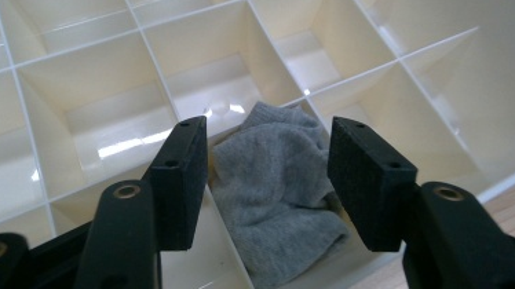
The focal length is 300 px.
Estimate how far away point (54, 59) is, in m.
0.134
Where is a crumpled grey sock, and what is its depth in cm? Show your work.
Pixel: (280, 186)
Edge pixels: (248, 118), (314, 263)
Span in the image = √((314 − 248)² + (263 − 118)²) = 159 px
Actual span ≈ 6.2 cm
Distance = focal length × actual span / span in the image = 300 × 6.2 / 159 = 11.7 cm
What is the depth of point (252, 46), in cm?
17.4
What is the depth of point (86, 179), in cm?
15.9
